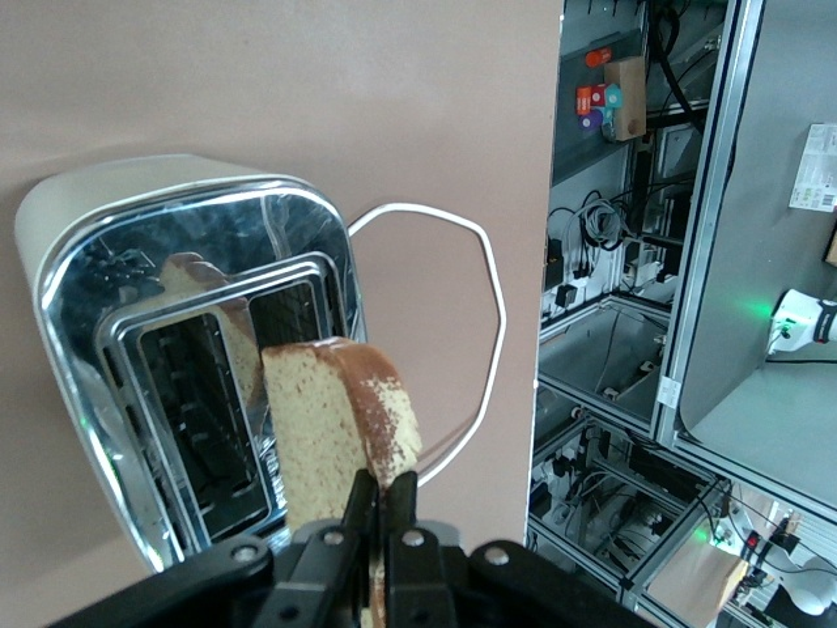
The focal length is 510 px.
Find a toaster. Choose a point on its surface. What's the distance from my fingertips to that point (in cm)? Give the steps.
Where the fingertips would meet: pixel (388, 500), depth ≈ 16.4 cm
Toaster: pixel (173, 264), depth ≈ 22.6 cm
Forward = object depth - fingertip depth = 22.6 - 16.4 = 6.2 cm
Right of the fingertips ≈ -10.1 cm
Down from the fingertips ≈ -8.3 cm
Straight-line distance = √(forward² + right² + down²) = √(6.2² + (-10.1)² + (-8.3)²) = 14.5 cm
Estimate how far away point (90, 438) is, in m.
0.232
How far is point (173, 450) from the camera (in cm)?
25.5
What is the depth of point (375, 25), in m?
0.444
